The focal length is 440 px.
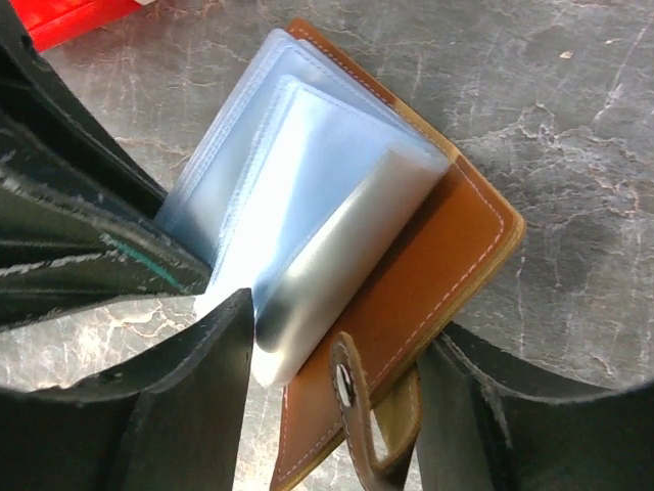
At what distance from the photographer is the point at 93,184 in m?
0.116

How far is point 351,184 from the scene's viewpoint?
0.373 ft

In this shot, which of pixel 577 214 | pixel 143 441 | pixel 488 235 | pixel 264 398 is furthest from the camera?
pixel 264 398

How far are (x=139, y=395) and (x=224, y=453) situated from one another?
2.12 inches

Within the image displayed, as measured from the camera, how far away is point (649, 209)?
0.432 ft

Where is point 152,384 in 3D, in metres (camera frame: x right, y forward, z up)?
(-0.029, 0.073, -0.023)

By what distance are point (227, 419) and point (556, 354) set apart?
0.352ft

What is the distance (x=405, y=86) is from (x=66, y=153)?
11.4cm

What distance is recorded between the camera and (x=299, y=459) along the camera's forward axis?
12.0 cm

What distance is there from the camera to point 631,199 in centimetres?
13.4

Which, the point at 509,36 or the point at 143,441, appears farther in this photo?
the point at 509,36

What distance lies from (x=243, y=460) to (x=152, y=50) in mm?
203

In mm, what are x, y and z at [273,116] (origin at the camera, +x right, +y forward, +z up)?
(-15, 124, 36)

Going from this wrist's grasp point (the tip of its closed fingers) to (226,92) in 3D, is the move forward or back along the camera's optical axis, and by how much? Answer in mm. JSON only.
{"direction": "forward", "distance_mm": 50}

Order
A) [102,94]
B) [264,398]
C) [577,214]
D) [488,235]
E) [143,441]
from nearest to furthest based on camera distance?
[143,441] → [488,235] → [577,214] → [264,398] → [102,94]

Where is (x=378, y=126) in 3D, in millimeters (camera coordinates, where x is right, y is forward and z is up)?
(13, 112, 30)

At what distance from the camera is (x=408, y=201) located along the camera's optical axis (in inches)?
4.49

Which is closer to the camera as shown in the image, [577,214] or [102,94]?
[577,214]

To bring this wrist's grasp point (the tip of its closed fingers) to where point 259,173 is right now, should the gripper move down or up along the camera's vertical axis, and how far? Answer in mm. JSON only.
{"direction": "up", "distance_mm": 38}

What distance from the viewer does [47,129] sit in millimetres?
117

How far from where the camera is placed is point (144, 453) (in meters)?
0.063

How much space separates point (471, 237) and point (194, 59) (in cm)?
16.7

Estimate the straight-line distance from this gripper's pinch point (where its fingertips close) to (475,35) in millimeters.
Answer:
103

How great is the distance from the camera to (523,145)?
14.6 cm

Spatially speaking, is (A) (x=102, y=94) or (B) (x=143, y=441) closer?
(B) (x=143, y=441)

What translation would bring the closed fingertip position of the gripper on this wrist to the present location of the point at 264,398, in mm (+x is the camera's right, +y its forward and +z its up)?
(-28, 50, -52)
